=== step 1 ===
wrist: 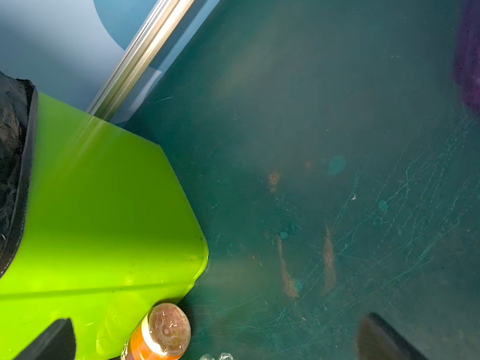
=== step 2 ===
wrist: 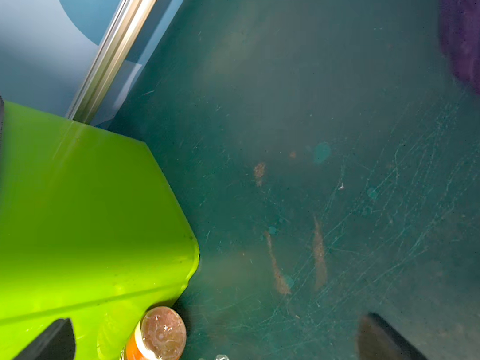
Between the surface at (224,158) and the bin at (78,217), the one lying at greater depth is the surface at (224,158).
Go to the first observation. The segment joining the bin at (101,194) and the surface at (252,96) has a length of 8.5 inches.
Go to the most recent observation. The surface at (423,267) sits 9.1 inches from the camera.
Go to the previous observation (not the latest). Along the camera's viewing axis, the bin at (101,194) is 11.4 inches out.
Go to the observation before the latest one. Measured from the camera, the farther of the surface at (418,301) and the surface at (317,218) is the surface at (317,218).
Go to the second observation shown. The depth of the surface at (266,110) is 12.8 inches.
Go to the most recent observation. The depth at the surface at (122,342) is 14.7 inches.
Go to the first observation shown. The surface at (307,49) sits 13.7 inches from the camera.
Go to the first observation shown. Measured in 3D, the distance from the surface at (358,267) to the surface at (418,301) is 1.8 inches.
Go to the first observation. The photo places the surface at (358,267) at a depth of 10.9 inches.
